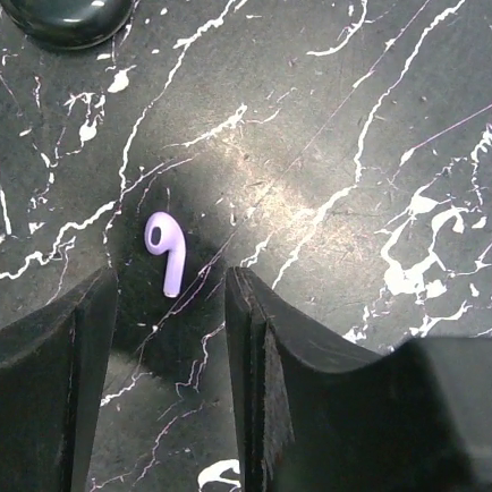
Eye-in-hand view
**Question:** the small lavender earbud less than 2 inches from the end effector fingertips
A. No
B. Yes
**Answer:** B.

